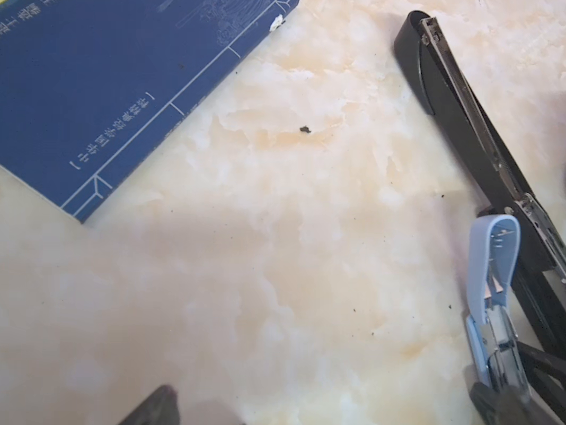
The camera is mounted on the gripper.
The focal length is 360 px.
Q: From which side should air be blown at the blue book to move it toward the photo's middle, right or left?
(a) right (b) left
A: (b)
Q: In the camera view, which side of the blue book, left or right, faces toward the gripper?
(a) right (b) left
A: (a)
